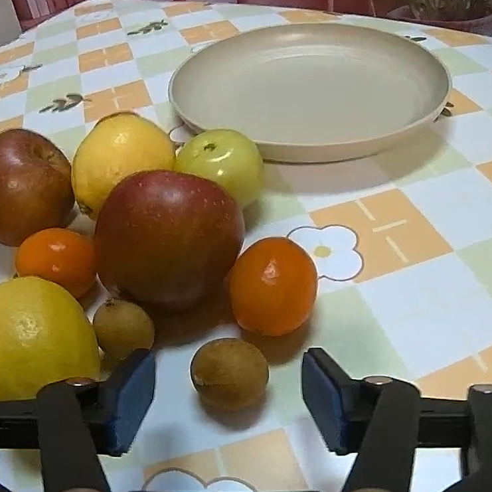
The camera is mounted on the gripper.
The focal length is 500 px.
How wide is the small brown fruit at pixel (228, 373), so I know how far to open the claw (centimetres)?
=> ~2.9 cm.
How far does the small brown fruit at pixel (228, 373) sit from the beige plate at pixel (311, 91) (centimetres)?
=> ~24.3 cm.
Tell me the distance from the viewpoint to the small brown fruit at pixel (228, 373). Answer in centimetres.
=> ~17.3 cm.
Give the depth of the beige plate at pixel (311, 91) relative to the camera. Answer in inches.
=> ~13.8 in.
